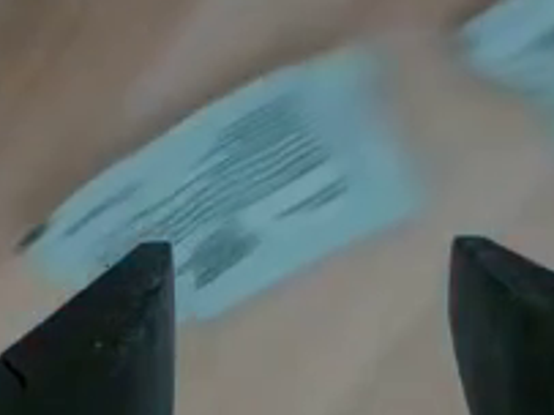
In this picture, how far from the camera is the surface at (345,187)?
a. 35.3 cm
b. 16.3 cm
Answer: b
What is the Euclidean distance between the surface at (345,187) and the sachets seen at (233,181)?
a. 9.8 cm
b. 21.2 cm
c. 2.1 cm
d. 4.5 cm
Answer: c
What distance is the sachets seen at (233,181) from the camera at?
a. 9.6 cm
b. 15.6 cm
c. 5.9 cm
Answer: b
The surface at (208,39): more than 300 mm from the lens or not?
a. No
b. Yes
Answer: a
